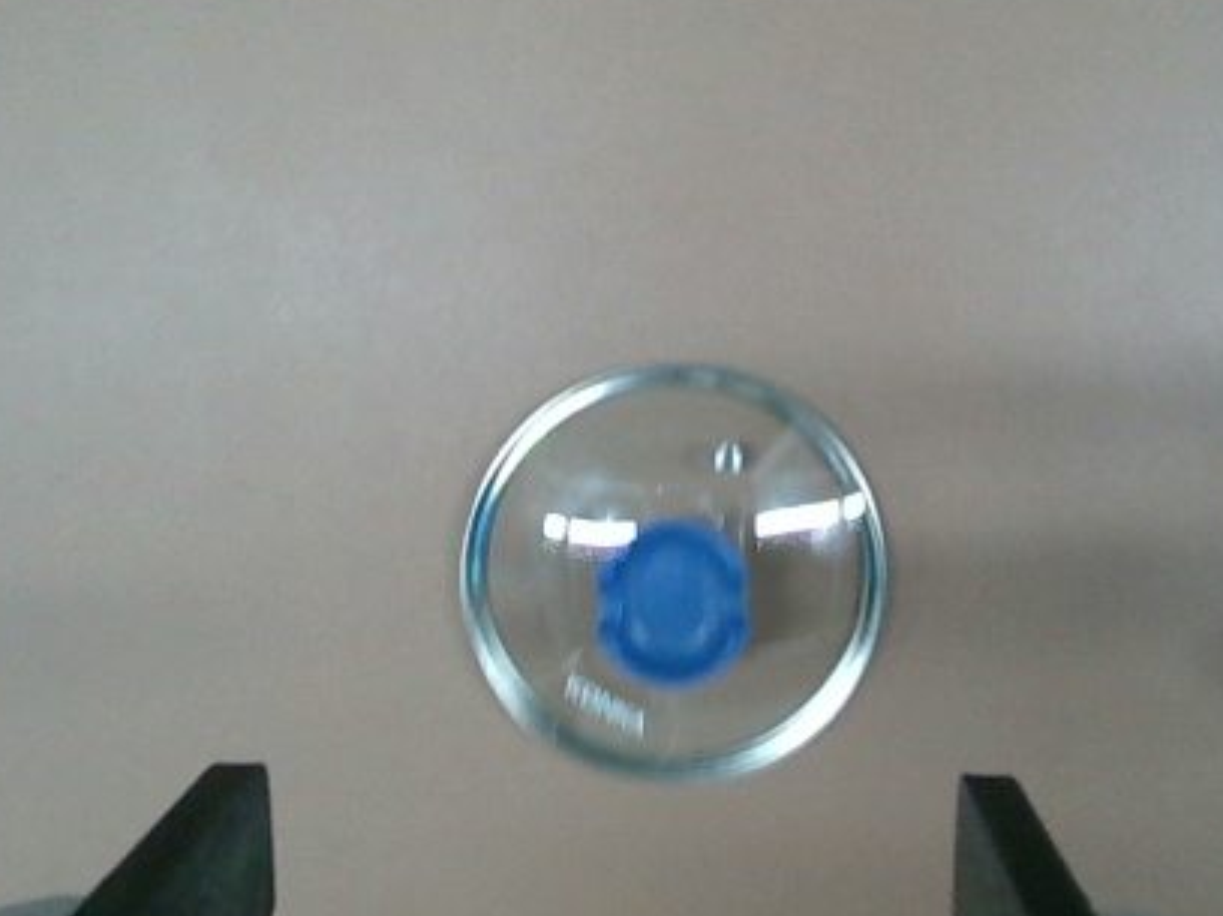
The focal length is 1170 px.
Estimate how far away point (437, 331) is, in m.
0.476
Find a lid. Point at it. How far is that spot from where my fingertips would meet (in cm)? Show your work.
Where the fingertips would meet: at (615, 840), depth ≈ 16.4 cm
Lid: at (674, 539), depth ≈ 42.9 cm
Ahead = object depth - fingertip depth = 42.9 - 16.4 = 26.5 cm
Right of the fingertips ≈ 0.5 cm
Down from the fingertips ≈ -1.1 cm
Total distance = √(ahead² + right² + down²) = √(26.5² + 0.5² + (-1.1)²) = 26.5 cm
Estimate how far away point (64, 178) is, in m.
0.471
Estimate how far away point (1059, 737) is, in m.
0.489
